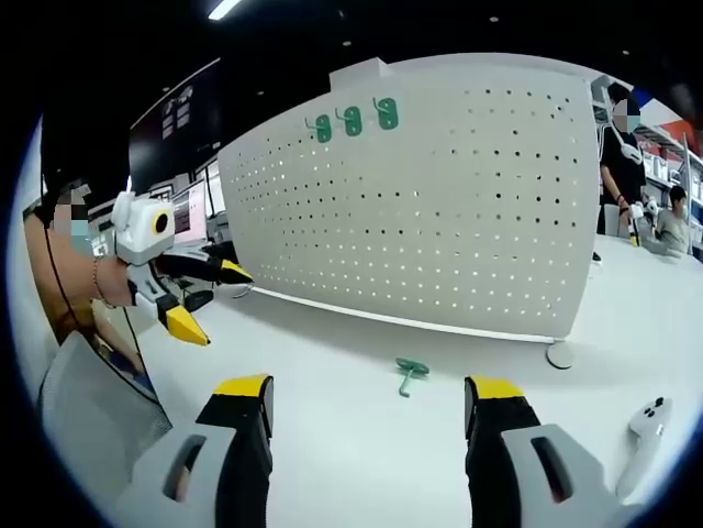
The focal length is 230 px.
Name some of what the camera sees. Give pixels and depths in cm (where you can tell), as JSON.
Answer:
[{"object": "white pegboard", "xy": [439, 209], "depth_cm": 27.4}, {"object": "white controller", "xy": [646, 424]}, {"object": "person", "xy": [617, 155]}]

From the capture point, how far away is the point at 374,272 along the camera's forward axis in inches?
14.18

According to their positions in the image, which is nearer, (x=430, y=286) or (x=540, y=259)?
(x=540, y=259)

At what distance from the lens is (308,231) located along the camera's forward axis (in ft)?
1.280

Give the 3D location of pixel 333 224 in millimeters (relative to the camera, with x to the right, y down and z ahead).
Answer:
(-49, -71, 360)

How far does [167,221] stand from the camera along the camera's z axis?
0.633 feet

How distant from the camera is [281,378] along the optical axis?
282 millimetres

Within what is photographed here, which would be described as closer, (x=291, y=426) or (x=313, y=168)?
(x=291, y=426)

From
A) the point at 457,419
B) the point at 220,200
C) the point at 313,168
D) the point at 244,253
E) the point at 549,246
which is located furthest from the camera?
the point at 220,200

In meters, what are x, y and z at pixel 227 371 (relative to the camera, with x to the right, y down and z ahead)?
(-0.214, 0.158, 0.294)

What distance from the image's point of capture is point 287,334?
0.379 m

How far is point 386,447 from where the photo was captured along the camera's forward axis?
0.594 ft

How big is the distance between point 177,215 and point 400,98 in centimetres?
99.1

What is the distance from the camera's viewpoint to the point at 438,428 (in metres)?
0.192

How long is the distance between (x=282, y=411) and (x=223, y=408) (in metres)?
0.207

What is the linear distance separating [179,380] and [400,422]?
0.353m

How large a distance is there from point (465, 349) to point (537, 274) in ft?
0.474

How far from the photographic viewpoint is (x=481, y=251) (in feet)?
0.881
